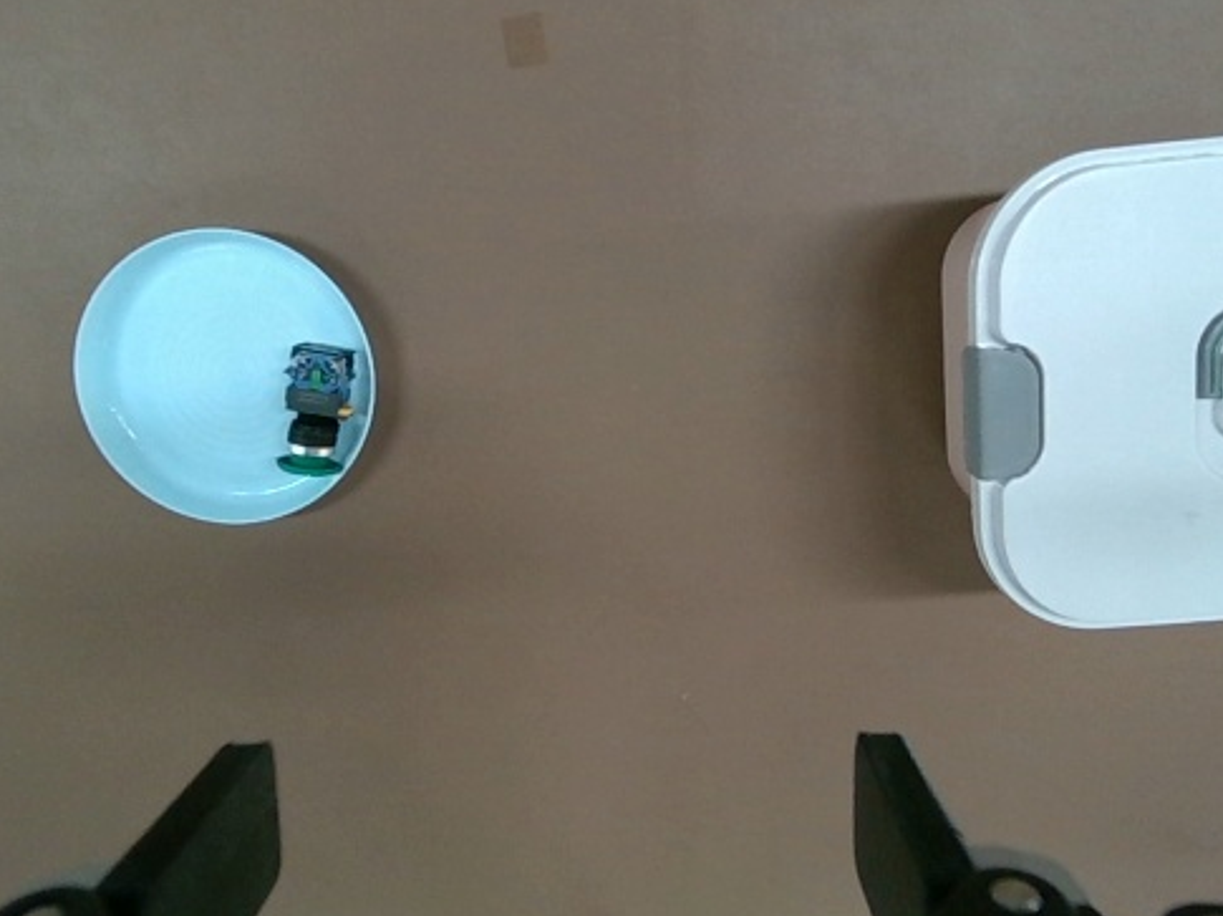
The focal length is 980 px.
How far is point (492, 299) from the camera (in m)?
0.61
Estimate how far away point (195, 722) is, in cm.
66.6
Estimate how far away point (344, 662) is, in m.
0.66
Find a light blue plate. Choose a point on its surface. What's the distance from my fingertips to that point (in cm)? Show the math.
Where the fingertips would meet: pixel (572, 753), depth: about 16.4 cm
Light blue plate: pixel (190, 329), depth: about 61.2 cm
Forward = object depth - fingertip depth = 61.2 - 16.4 = 44.8 cm
Right of the fingertips: about -26.8 cm
Down from the fingertips: about -9.7 cm
Straight-line distance = sqrt(forward^2 + right^2 + down^2) = sqrt(44.8^2 + (-26.8)^2 + (-9.7)^2) = 53.1 cm
